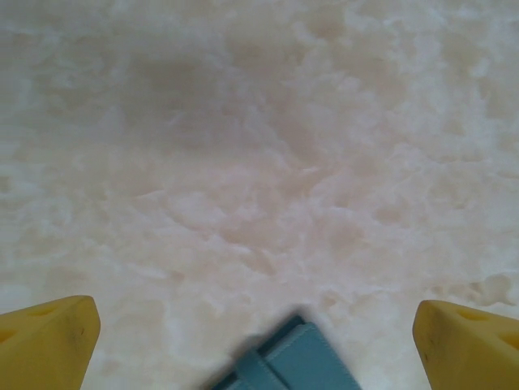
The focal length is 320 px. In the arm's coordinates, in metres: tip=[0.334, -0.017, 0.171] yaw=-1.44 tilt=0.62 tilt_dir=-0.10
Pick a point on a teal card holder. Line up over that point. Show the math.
Teal card holder: pixel (296, 359)
Spot straight below the gripper: (222, 271)
Offset right in the picture ≈ 0.054 m
Offset up in the picture ≈ -0.062 m
Picture right, in the arm's axes = (cos(yaw), sin(yaw)) = (cos(-1.44), sin(-1.44)) = (0.130, -0.991)
Picture up, in the arm's axes = (-sin(yaw), cos(yaw)) = (0.991, 0.130)
Move = offset right * picture right + offset up * picture up = 0.054 * (0.130, -0.991) + (-0.062) * (0.991, 0.130) = (-0.054, -0.062) m
Target = tip + move = (0.334, -0.017) + (-0.054, -0.062) = (0.280, -0.079) m
Distance to move = sqrt((-0.054)^2 + (-0.062)^2) = 0.082 m
Lined up before moving (within 0.02 m)? 0.082 >= 0.02, so no
